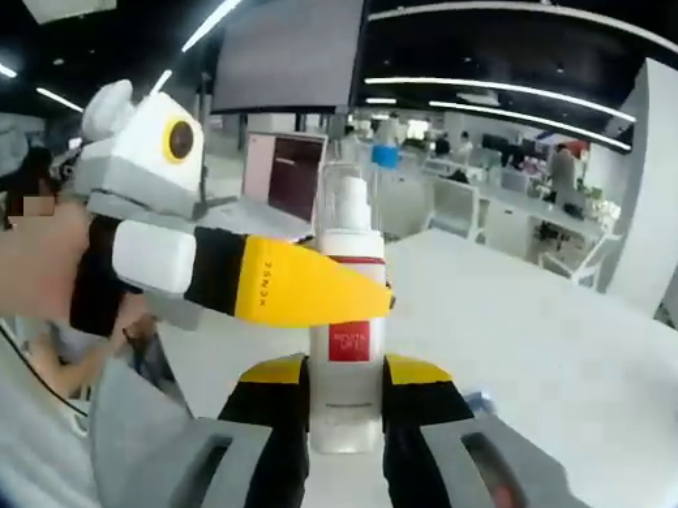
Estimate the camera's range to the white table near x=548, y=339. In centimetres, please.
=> 54.0 centimetres.
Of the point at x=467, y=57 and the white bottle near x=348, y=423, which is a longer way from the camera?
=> The point at x=467, y=57.
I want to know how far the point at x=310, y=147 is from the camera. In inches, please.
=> 25.9 inches.
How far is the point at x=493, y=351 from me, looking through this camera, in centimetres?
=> 52.1 centimetres.
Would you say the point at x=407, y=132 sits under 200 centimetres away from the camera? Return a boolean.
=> False
